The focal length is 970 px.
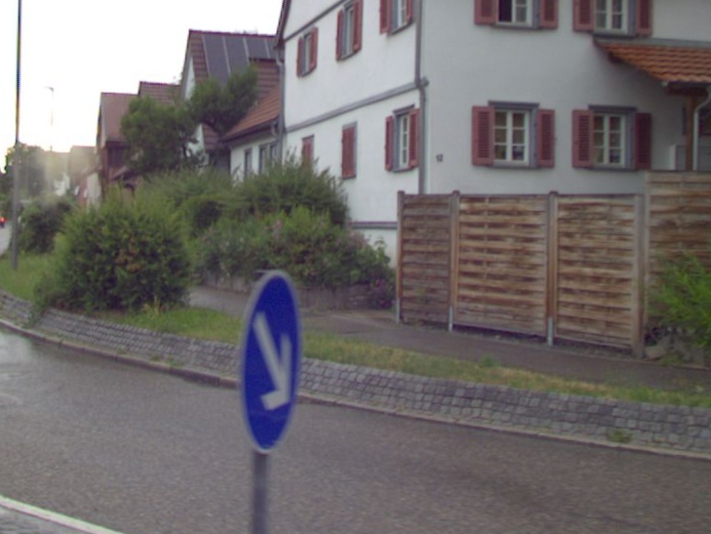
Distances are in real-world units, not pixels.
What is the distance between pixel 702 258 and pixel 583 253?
1360mm

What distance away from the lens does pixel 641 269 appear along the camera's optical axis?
12.0 metres

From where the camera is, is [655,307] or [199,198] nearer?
[655,307]

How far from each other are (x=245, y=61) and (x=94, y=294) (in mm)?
24930

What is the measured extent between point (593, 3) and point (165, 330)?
984 cm

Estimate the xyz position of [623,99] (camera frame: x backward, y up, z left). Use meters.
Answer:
(-18.10, 2.91, -4.66)

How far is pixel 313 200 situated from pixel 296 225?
612 millimetres

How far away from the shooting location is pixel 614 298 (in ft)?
40.7

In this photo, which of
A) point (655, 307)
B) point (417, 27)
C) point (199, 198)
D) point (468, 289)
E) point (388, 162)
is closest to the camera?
point (655, 307)

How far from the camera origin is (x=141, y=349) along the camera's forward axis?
12607 millimetres

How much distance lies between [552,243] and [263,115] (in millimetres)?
17302

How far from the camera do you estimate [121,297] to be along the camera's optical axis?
46.9 ft

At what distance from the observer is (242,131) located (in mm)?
30149

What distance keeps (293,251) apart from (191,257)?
8.19 feet

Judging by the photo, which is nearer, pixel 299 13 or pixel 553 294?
pixel 553 294

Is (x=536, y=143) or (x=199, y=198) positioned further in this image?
(x=199, y=198)

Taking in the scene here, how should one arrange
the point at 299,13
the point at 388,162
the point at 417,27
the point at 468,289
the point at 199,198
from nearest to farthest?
the point at 468,289, the point at 417,27, the point at 388,162, the point at 299,13, the point at 199,198

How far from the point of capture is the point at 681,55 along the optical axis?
698 inches

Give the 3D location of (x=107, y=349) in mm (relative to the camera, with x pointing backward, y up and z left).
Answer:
(-13143, -1103, 3413)

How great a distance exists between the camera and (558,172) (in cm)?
1760

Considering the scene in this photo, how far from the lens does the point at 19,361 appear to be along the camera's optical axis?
12226 mm

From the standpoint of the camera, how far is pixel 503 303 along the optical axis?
13650 millimetres

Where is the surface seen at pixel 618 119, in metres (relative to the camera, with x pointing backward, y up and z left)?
(-18.33, 2.59, -4.62)
